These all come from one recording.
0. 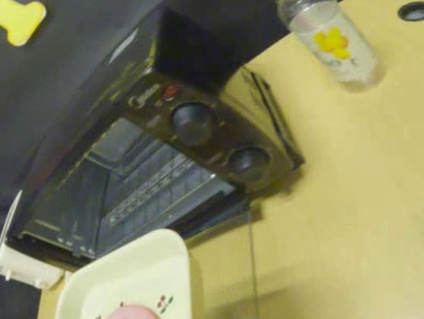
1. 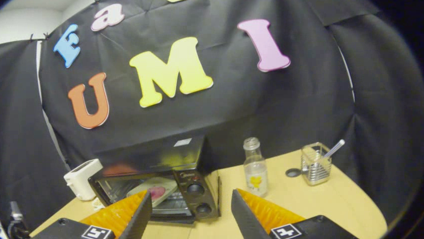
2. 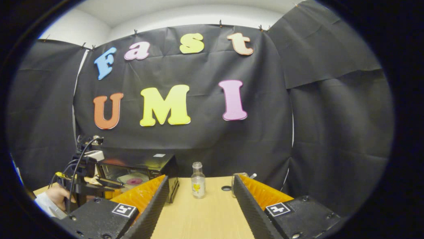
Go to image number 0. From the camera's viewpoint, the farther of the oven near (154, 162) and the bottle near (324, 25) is the oven.
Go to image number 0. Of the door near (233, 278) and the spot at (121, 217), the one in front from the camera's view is the door near (233, 278).
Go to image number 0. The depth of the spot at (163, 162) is 485 millimetres.
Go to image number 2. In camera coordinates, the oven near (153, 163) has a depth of 465 millimetres.
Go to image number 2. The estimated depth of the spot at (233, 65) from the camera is 867 millimetres.
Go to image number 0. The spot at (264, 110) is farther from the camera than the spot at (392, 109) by 50 millimetres.
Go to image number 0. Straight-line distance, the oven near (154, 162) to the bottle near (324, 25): 327 millimetres.
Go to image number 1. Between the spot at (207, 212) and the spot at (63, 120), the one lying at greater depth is the spot at (63, 120).
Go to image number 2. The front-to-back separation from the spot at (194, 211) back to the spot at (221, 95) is 460 millimetres.
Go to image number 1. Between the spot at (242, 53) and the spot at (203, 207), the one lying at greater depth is the spot at (242, 53).
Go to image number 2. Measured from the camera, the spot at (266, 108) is 834 millimetres away.
